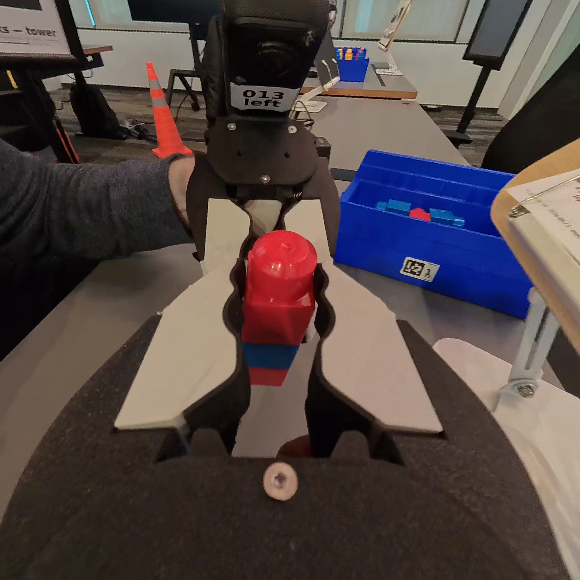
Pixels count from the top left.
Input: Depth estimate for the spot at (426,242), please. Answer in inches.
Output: 13.5
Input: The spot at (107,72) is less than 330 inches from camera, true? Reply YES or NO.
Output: YES
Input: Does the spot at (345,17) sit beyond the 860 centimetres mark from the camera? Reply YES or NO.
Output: NO
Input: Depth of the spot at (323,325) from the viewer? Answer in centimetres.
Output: 10.3
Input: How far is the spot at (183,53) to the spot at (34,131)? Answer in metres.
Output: 3.610
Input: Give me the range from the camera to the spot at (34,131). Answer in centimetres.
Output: 140.1
